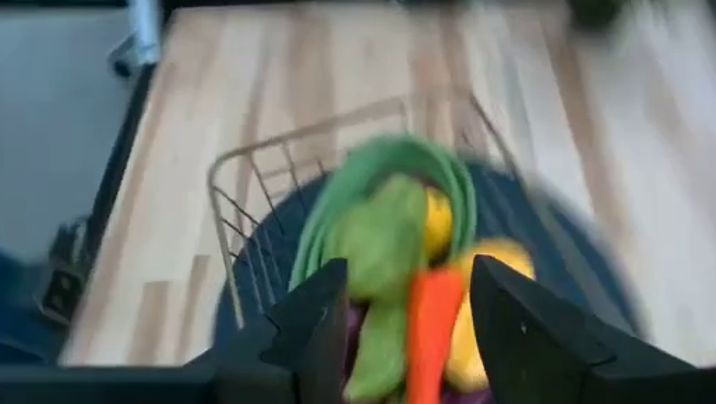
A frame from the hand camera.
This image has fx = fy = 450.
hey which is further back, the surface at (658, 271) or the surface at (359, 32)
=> Ranking the surface at (658, 271) and the surface at (359, 32) by depth, the farther comes out as the surface at (359, 32).
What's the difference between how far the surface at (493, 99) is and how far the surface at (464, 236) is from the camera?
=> From the viewpoint, the surface at (493, 99) is farther than the surface at (464, 236) by approximately 162 millimetres.
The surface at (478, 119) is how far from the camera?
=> The surface at (478, 119) sits 515 millimetres from the camera.
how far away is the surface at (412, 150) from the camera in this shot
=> Seen from the camera, the surface at (412, 150) lies at a depth of 378 millimetres.
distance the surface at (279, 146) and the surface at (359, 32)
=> The distance separating the surface at (279, 146) and the surface at (359, 32) is roughly 205 millimetres.
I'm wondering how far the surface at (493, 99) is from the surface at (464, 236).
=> distance from the surface at (464, 236) to the surface at (493, 99) is roughly 231 millimetres
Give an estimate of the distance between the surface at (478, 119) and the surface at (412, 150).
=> The direct distance between the surface at (478, 119) and the surface at (412, 150) works out to 173 millimetres.
